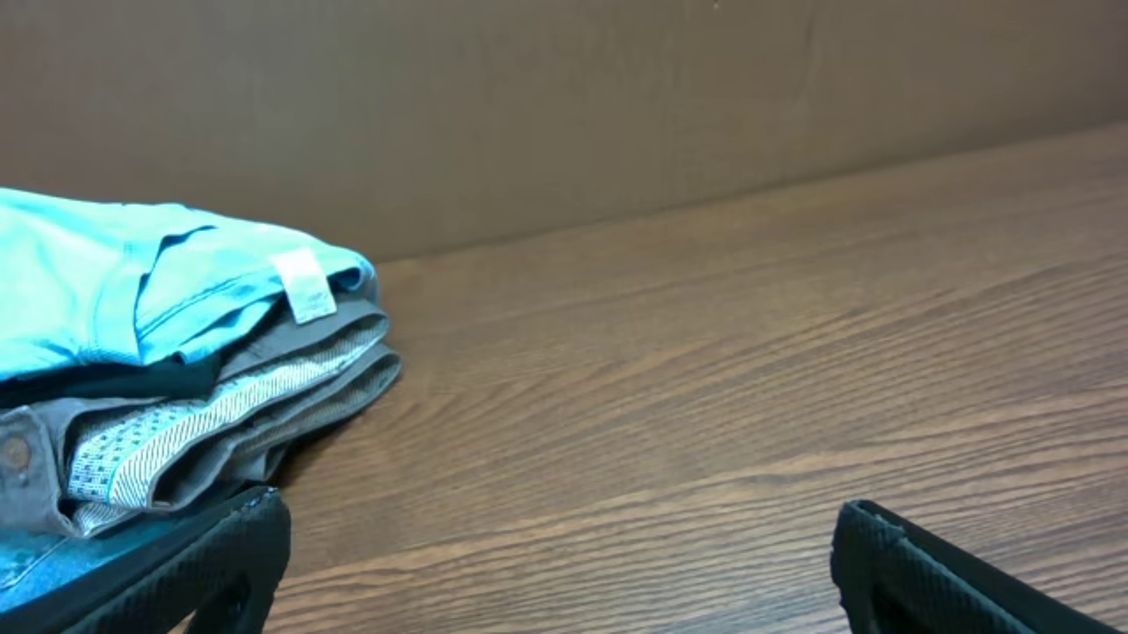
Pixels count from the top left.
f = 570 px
[request] To grasp the label, what opening width is needed?
[reply] 26 mm
[request] How much does the label measure along its longest side?
[reply] 47 mm
[request] Give me the range from the camera to the grey garment at [37, 423].
[reply] 253 mm
[request] How do the label and the light blue garment at [138, 282] compare, which is closer to the camera?
[reply] the light blue garment
